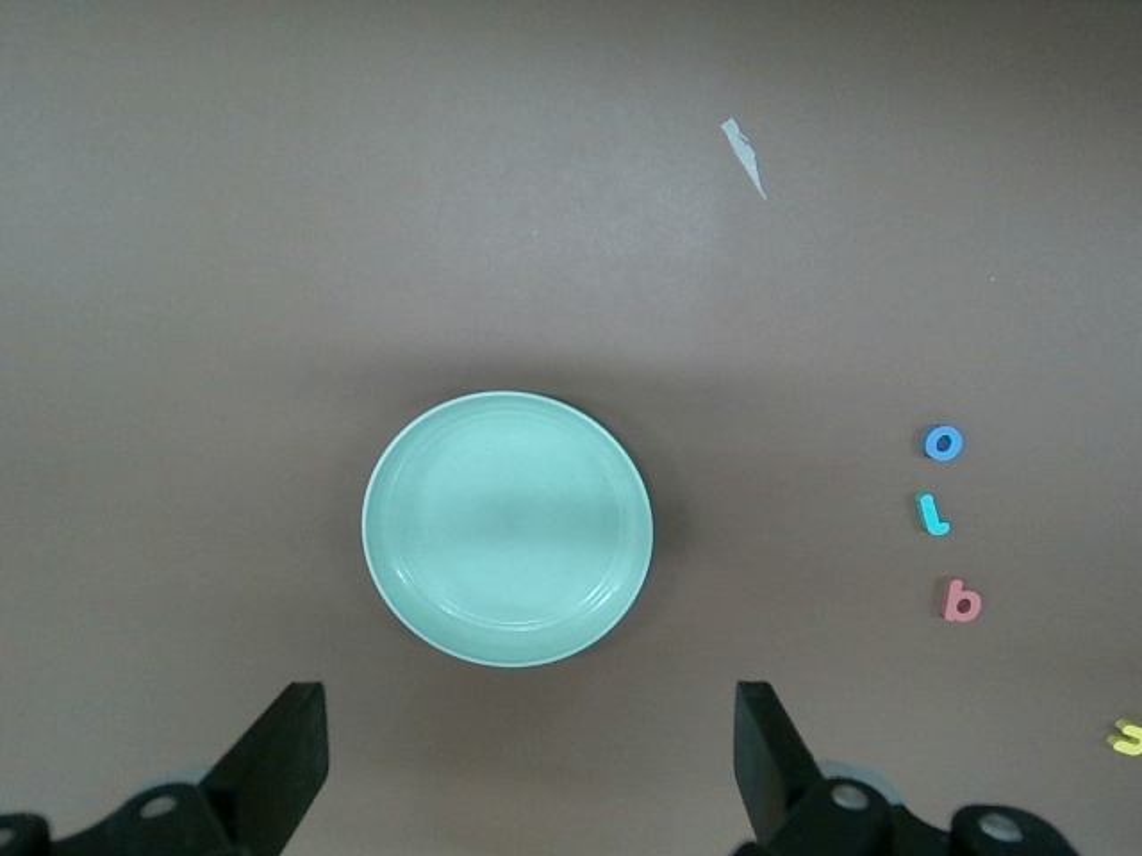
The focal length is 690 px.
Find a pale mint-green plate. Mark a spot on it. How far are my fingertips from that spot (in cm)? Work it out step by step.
Where the fingertips would meet: at (533, 697), depth ≈ 16.4 cm
Pale mint-green plate: at (509, 526), depth ≈ 49.2 cm
Forward = object depth − fingertip depth = 49.2 − 16.4 = 32.8 cm
Right of the fingertips ≈ -3.7 cm
Down from the fingertips ≈ 0.3 cm
Total distance = √(forward² + right² + down²) = √(32.8² + (-3.7)² + 0.3²) = 33.0 cm
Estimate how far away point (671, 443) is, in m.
0.481
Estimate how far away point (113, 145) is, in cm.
45.0
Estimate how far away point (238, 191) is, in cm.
45.4
